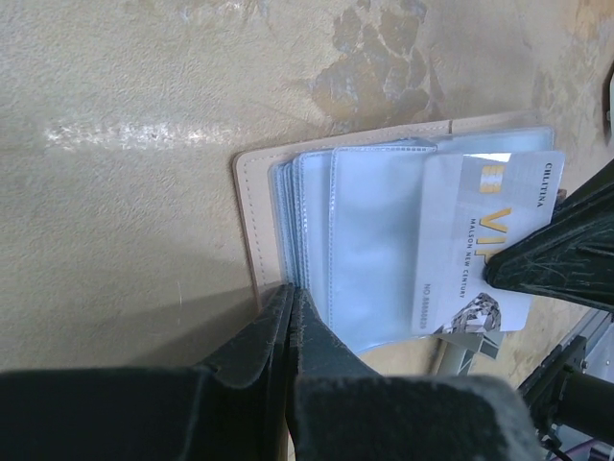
> Depth of the silver-grey credit card @ (484, 245) from the viewer? Roughly is fine.
Approximately 16 cm.
> Between the surface at (171, 324) and the surface at (39, 309), what's closest to the camera?
The surface at (39, 309).
> What is the depth value of the surface at (538, 112)? Roughly is fine.
Approximately 30 cm.
> How much deeper does the surface at (441, 33) sit in the image than the surface at (259, 299)? Roughly is fine.
Approximately 6 cm.
> Measure the surface at (538, 112) to the surface at (39, 309), straight line. Roughly is fine.
Approximately 35 cm.
